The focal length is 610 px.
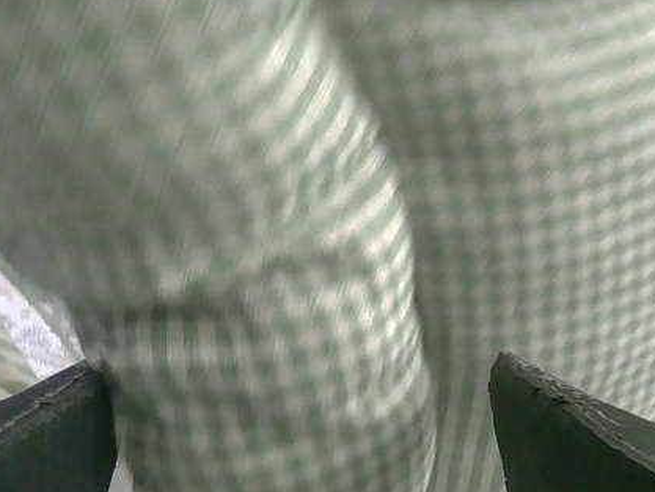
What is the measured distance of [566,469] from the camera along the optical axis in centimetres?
10.3

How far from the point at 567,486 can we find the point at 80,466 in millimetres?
90

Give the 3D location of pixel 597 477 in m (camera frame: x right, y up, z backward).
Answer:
(0.041, -0.035, -0.091)

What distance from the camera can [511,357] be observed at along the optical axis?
0.139m

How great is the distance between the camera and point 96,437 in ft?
0.408

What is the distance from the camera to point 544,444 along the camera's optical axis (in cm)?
11.2

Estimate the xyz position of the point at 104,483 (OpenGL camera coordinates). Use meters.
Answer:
(-0.049, -0.052, -0.129)

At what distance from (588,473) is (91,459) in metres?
0.093

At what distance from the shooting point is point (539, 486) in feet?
0.375

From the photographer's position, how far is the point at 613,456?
8.7 centimetres

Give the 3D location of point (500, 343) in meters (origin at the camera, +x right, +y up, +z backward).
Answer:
(0.048, -0.027, -0.170)

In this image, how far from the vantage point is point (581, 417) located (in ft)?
0.329

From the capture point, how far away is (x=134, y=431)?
12.8 cm

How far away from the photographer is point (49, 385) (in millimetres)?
114
